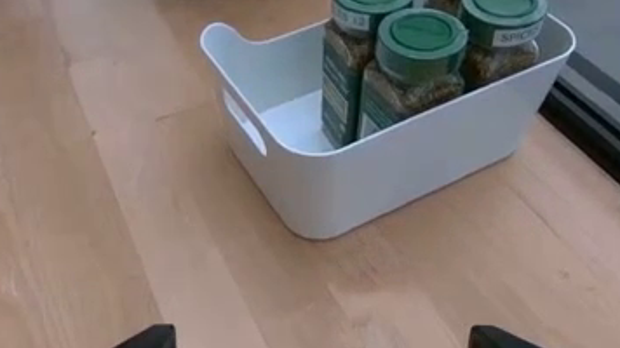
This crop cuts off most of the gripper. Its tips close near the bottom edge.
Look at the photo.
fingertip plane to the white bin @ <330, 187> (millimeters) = 197
